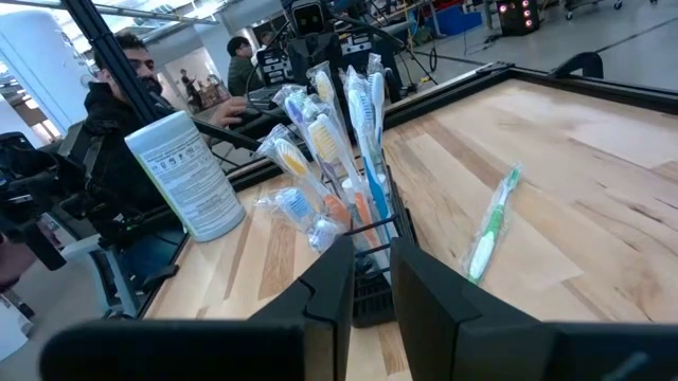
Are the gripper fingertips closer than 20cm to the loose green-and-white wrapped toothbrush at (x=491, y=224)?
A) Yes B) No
B)
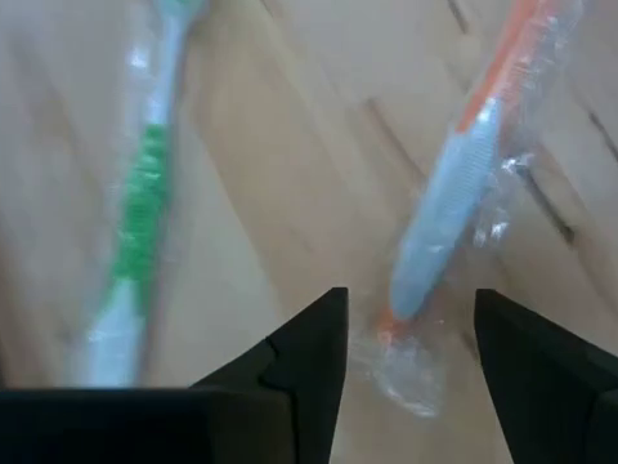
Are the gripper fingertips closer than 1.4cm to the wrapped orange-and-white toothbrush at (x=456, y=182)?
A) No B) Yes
A)
